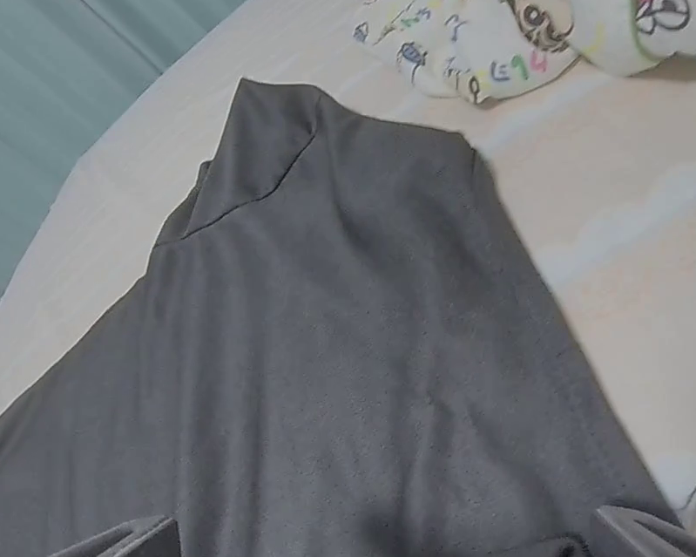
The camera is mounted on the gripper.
depth reading for point [44, 266]: 0.697 m
measured depth of point [377, 23]: 0.306 m
3D dist point [29, 214] to point [44, 266]: 1.412 m
farther from lens, point [569, 412] or point [29, 214]: point [29, 214]
point [23, 238] range from camera: 1.840 m
sensor-to-point [72, 34] distance: 1.285 m
point [642, 73] camera distance: 0.161 m
point [23, 238] to point [377, 23] dist: 2.165 m
